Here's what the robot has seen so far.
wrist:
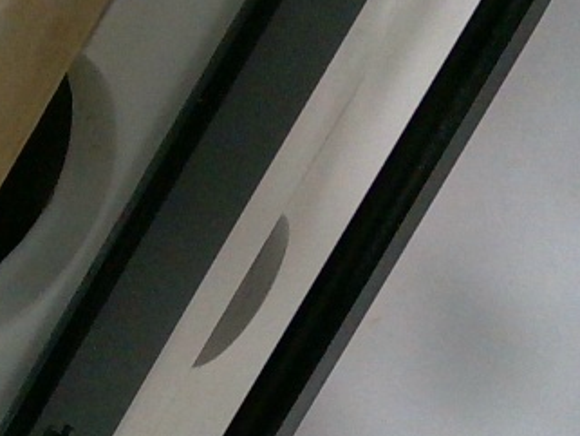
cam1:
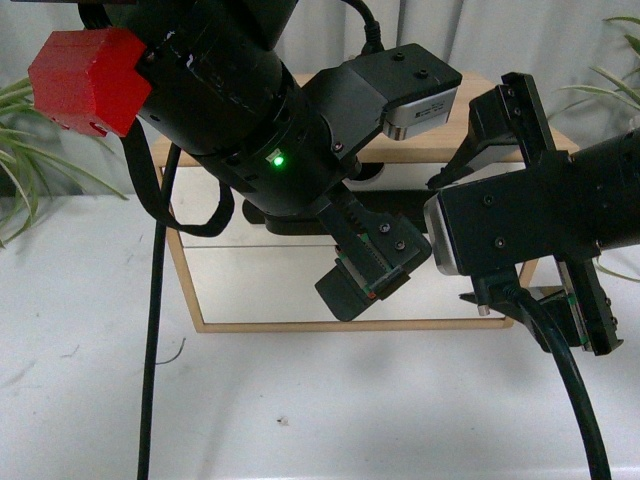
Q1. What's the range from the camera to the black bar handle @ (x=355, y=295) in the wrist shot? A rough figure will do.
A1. 10 cm

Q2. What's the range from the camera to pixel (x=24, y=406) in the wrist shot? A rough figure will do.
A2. 11 cm

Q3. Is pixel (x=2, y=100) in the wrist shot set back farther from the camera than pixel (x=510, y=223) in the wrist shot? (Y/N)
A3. N

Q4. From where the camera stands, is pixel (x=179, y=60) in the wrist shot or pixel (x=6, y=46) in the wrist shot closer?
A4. pixel (x=6, y=46) in the wrist shot

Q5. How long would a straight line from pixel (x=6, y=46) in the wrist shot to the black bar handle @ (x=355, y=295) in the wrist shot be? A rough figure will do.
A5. 5 cm

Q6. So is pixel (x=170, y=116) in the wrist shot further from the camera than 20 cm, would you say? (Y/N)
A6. N

